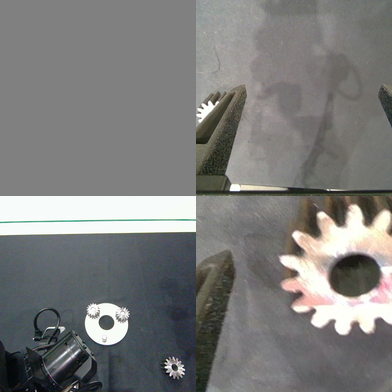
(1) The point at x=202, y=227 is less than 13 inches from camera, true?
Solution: Yes.
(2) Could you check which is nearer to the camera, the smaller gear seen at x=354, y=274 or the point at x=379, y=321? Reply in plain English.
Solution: The smaller gear seen at x=354, y=274 is closer to the camera.
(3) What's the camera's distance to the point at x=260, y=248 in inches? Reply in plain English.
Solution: That's 5.4 inches.
